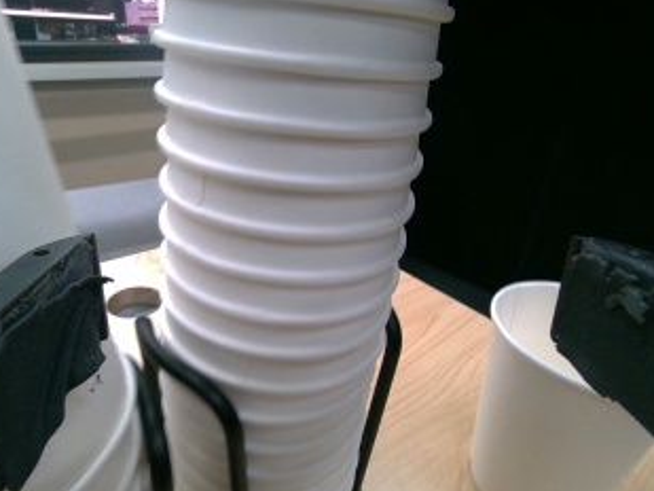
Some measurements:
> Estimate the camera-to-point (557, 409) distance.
Roughly 0.210 m from the viewpoint.
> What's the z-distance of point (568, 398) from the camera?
It's roughly 0.204 m from the lens.
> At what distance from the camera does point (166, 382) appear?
Depth: 0.161 m.
